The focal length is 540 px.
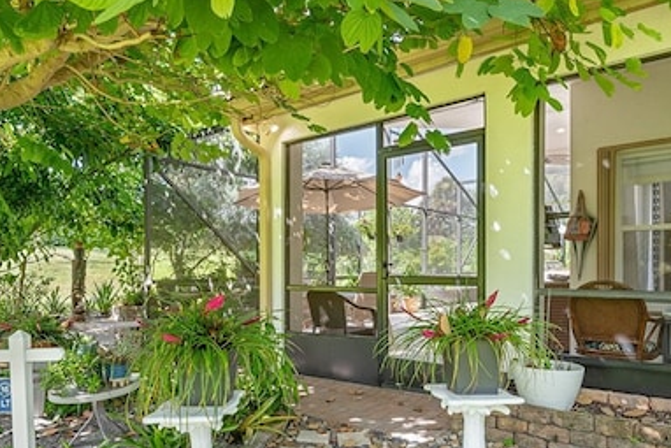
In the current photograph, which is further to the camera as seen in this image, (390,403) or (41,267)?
(41,267)

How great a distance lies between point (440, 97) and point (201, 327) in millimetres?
3353

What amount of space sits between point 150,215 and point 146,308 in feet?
3.96

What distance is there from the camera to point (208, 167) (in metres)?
6.65

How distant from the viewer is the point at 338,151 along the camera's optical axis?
18.1ft

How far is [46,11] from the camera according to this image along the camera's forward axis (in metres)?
1.77

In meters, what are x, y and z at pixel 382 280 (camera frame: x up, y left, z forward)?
(-0.53, -0.43, 4.92)

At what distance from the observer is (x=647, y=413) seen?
11.5ft

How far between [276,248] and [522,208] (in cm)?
262

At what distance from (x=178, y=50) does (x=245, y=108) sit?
3551 mm

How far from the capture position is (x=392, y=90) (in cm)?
223

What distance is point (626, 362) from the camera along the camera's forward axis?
12.9 feet

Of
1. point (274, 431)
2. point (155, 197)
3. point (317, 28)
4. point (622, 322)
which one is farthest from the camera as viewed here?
point (155, 197)

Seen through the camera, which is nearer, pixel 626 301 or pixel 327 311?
pixel 626 301

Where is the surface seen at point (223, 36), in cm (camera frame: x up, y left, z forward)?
(52, 31, 153)

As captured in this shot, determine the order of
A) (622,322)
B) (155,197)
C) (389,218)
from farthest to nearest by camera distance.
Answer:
(155,197) → (389,218) → (622,322)

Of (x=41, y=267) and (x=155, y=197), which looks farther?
(x=41, y=267)

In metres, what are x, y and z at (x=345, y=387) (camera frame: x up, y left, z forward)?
(-1.53, -0.09, 4.87)

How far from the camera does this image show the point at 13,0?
2.06 m

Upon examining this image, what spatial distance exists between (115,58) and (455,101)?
2.74 meters

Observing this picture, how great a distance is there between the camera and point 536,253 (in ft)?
13.5

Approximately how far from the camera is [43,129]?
181 inches

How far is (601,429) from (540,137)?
6.95 feet
